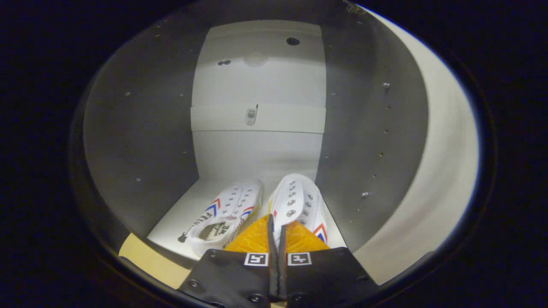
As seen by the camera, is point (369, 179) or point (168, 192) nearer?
point (369, 179)

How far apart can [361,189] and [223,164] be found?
0.327 meters

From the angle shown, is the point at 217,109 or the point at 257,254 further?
the point at 217,109

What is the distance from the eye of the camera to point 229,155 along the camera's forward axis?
34.9 cm

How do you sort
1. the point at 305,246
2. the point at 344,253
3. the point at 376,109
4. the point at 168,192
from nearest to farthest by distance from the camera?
the point at 344,253
the point at 305,246
the point at 376,109
the point at 168,192

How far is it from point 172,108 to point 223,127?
14.4 cm

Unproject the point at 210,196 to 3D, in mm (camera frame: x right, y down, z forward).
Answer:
(-160, 101, 296)

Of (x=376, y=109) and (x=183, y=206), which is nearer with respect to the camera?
(x=376, y=109)

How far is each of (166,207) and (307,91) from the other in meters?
0.446

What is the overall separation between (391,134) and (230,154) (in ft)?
1.125

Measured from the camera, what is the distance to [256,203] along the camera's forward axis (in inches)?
9.77

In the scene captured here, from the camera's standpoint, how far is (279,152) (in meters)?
0.350

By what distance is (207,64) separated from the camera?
0.842ft

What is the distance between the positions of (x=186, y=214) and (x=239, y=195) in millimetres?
129

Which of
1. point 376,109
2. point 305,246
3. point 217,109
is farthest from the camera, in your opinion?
point 217,109

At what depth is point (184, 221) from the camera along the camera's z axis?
0.201 m

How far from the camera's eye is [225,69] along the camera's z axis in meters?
0.268

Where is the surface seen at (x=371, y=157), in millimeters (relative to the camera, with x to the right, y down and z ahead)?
(122, -4, 154)

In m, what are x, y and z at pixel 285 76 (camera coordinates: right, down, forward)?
(0.018, -0.230, 0.284)

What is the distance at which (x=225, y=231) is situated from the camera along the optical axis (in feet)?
0.526

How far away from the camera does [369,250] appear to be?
0.134 meters

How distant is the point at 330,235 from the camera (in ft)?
0.674

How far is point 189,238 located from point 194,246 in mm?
15
